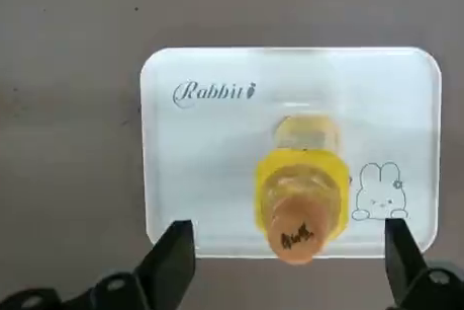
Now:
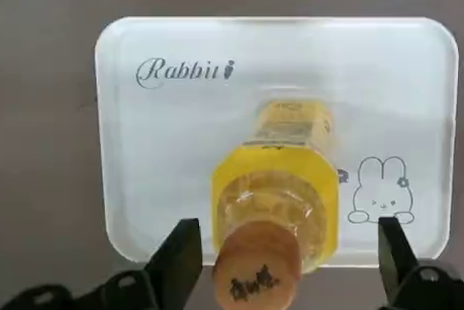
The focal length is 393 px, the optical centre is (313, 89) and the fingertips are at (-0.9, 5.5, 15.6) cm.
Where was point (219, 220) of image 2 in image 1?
[264, 199]
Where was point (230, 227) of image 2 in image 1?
[276, 202]
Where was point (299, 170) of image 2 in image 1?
[322, 166]
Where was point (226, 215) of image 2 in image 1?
[270, 195]
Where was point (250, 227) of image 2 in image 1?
[292, 199]
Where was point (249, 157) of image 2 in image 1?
[283, 156]
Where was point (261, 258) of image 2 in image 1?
[301, 218]
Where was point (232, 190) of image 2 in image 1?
[272, 180]
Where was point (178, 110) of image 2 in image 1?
[208, 125]
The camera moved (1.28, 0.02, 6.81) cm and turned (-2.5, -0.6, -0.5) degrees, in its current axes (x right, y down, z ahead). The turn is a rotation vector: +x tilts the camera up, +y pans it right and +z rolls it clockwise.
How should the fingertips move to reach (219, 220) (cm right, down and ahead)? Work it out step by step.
Same point in image 1: (264, 199)
Lens distortion: small
Corrected for the turn = (264, 199) rotated by (2.5, 0.6, 0.5) degrees = (268, 180)
Shift in x = 268 − 219 = 49 px
Pixels from centre = 268 − 313 = -45 px
Depth = (focal length × move right − pixels from centre × move ahead) / shift = (393 × 1.28 − (-45) × 6.81) / 49 = (503.04 − (-306.45)) / 49 = 809.49 / 49 = 16.5 cm
Right of the camera = (x − centre x) × depth / focal length = (219 − 313) × 16.5 / 393 = -3.9 cm
Down from the camera = (y − centre y) × depth / focal length = (220 − 89) × 16.5 / 393 = 5.5 cm
Offset = (right, down, depth) − fingertips = (-3.9, 5.5, 16.5) − (-0.9, 5.5, 15.6) = (-3.0, 0.0, 0.9) cm
Would closing now pinch that exact spot? maybe
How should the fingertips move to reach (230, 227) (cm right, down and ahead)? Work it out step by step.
Same point in image 1: (276, 202)
Lens distortion: small
Corrected for the turn = (276, 202) rotated by (2.5, 0.6, 0.5) degrees = (280, 183)
Shift in x = 280 − 230 = 50 px
Pixels from centre = 280 − 313 = -33 px
Depth = (focal length × move right − pixels from centre × move ahead) / shift = (393 × 1.28 − (-33) × 6.81) / 50 = (503.04 − (-224.73)) / 50 = 727.77 / 50 = 14.6 cm
Right of the camera = (x − centre x) × depth / focal length = (230 − 313) × 14.6 / 393 = -3.1 cm
Down from the camera = (y − centre y) × depth / focal length = (227 − 89) × 14.6 / 393 = 5.1 cm
Offset = (right, down, depth) − fingertips = (-3.1, 5.1, 14.6) − (-0.9, 5.5, 15.6) = (-2.2, -0.4, -1.0) cm
Would closing now pinch that exact spot? maybe
